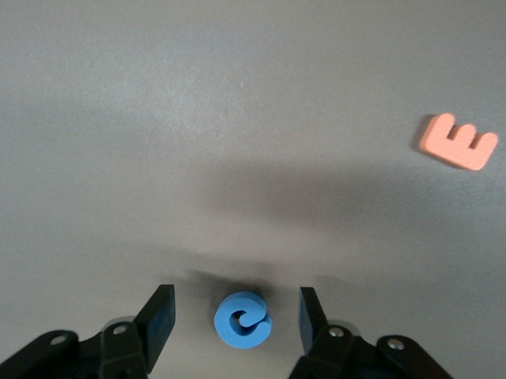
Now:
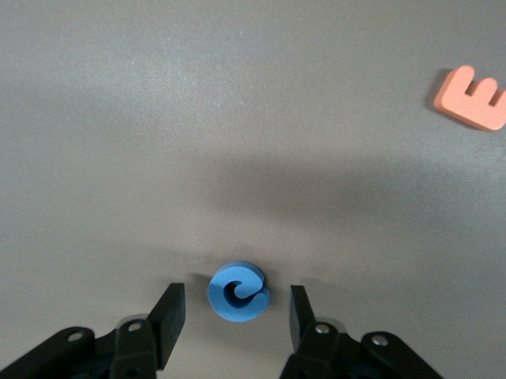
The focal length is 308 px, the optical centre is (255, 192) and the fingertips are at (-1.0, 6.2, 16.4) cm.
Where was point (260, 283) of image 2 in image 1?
[263, 312]
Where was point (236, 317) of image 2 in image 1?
[241, 344]
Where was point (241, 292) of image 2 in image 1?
[245, 321]
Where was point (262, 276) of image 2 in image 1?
[264, 306]
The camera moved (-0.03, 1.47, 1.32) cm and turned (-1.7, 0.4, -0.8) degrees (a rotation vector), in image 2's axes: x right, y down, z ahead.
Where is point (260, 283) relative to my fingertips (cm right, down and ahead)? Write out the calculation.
In image 1: (263, 312)
Lens distortion: small
Corrected for the turn = (263, 312) rotated by (1.7, -0.4, 0.8) degrees = (259, 302)
Shift in y = 302 - 283 = 19 px
Pixels from centre = 302 - 192 = 110 px
Depth = (focal length · move down - pixels from centre · move ahead) / shift = (308 · 1.47 - 110 · 1.32) / 19 = (452.76 - 145.2) / 19 = 307.56 / 19 = 16.2 cm
Right of the camera = (x - centre x) · depth / focal length = (260 - 255) · 16.2 / 308 = 0.3 cm
Down from the camera = (y - centre y) · depth / focal length = (283 - 192) · 16.2 / 308 = 4.8 cm
Offset = (right, down, depth) - fingertips = (0.3, 4.8, 16.2) - (-1.0, 6.2, 16.4) = (1.3, -1.4, -0.2) cm
Is that point where the fingertips would close? maybe
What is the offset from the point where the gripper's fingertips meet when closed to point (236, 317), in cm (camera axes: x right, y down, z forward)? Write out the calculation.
In image 1: (241, 344)
Lens distortion: small
Corrected for the turn = (241, 344) rotated by (1.7, -0.4, 0.8) degrees = (237, 333)
Shift in y = 333 - 317 = 16 px
Pixels from centre = 333 - 192 = 141 px
Depth = (focal length · move down - pixels from centre · move ahead) / shift = (308 · 1.47 - 141 · 1.32) / 16 = (452.76 - 186.12) / 16 = 266.64 / 16 = 16.7 cm
Right of the camera = (x - centre x) · depth / focal length = (236 - 255) · 16.7 / 308 = -1.0 cm
Down from the camera = (y - centre y) · depth / focal length = (317 - 192) · 16.7 / 308 = 6.8 cm
Offset = (right, down, depth) - fingertips = (-1.0, 6.8, 16.7) - (-1.0, 6.2, 16.4) = (0.0, 0.6, 0.3) cm
Is that point where the fingertips would close? yes
